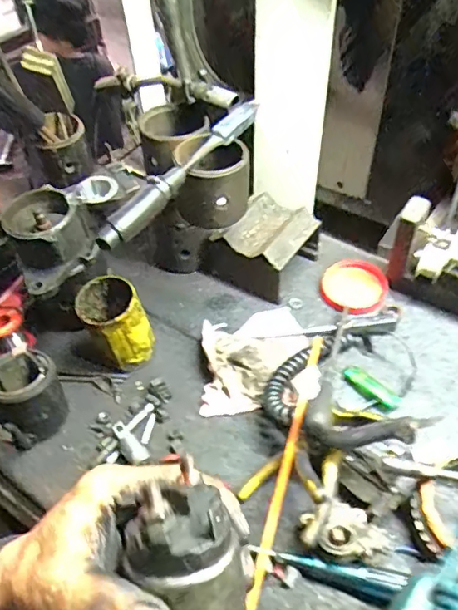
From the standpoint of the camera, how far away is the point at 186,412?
652mm

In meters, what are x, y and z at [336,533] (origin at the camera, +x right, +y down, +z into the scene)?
(0.105, 0.223, 0.523)

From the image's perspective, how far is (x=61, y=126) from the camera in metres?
0.784

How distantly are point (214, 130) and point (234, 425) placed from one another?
0.343 m

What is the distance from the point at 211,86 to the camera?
0.659m

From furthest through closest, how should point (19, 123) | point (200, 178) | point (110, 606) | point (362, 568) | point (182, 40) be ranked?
point (182, 40), point (19, 123), point (200, 178), point (362, 568), point (110, 606)

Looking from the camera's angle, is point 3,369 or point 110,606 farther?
point 3,369

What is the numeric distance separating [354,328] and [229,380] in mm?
181

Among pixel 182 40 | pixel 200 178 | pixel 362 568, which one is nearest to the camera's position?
pixel 362 568

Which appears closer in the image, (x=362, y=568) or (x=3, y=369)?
(x=362, y=568)

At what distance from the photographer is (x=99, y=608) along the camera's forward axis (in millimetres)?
227

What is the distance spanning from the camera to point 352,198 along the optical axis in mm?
1244

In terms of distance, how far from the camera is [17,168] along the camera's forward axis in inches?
71.46

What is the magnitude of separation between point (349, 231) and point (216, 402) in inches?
30.93

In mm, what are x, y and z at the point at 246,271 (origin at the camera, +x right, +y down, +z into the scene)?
(25, -47, 762)

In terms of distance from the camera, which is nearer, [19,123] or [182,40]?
[19,123]

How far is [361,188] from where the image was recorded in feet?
4.066

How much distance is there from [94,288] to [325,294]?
31.8 cm

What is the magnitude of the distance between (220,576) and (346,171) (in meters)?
1.085

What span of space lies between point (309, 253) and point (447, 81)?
0.566 m

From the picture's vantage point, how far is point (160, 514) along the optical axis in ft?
0.765

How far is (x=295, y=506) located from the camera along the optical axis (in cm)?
57.0

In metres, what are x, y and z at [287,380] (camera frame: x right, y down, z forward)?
(0.070, 0.090, 0.651)
